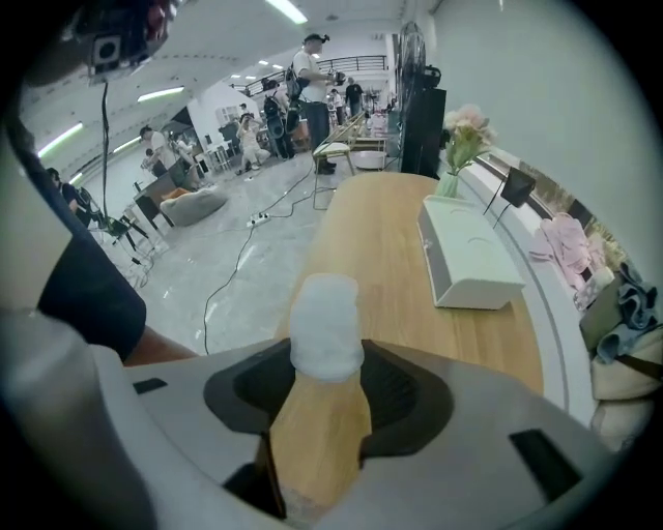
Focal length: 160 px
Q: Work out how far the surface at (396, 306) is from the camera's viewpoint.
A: 0.255 m
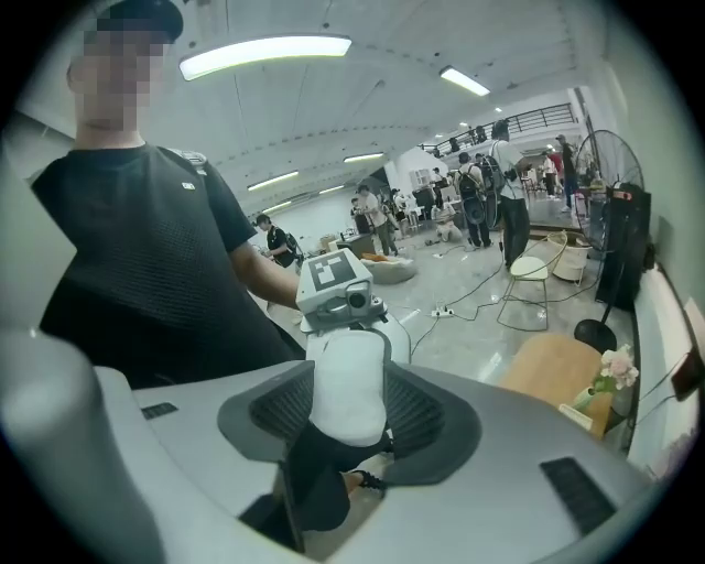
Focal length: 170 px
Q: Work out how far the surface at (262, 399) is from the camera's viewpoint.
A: 0.064 m
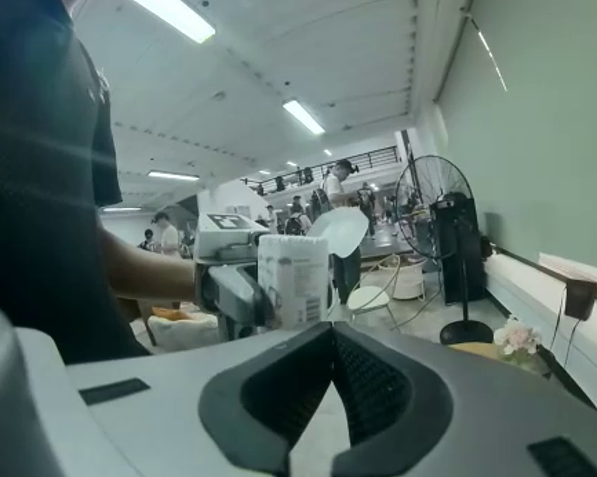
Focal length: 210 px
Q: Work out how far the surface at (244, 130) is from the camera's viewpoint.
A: 3.414 m
